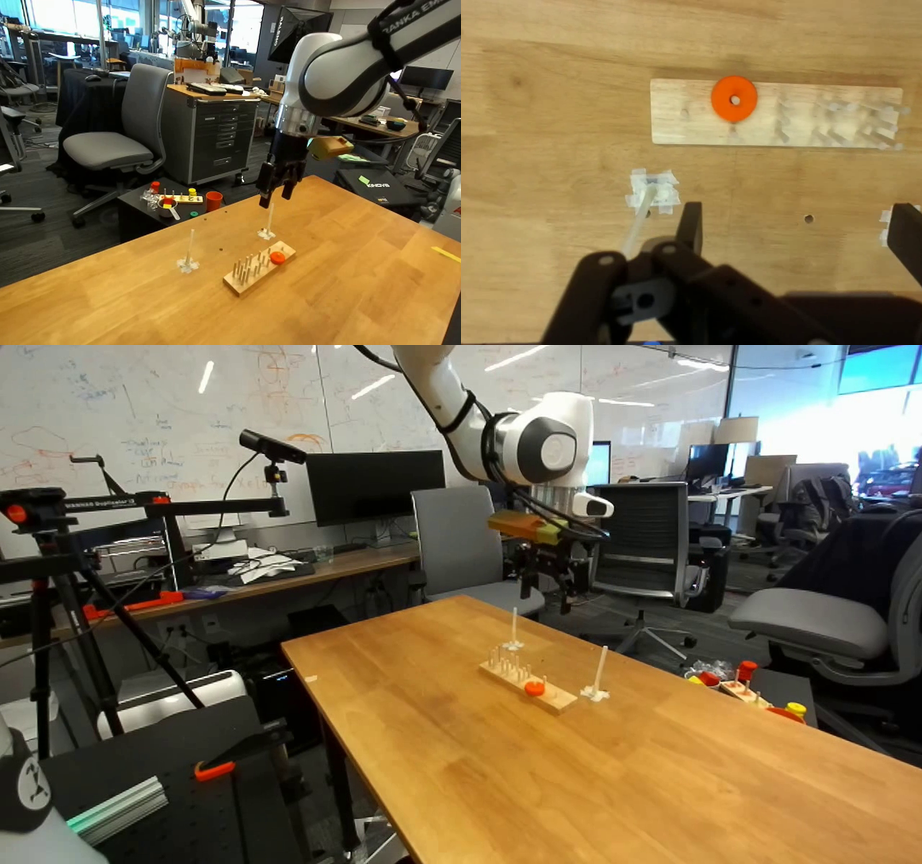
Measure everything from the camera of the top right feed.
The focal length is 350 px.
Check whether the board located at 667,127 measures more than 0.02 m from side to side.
yes

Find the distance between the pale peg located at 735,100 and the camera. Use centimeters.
29.1 cm

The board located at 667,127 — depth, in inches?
11.6 in

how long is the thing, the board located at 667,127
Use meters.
0.225 m

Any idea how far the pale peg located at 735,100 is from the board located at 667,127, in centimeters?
6.1 cm

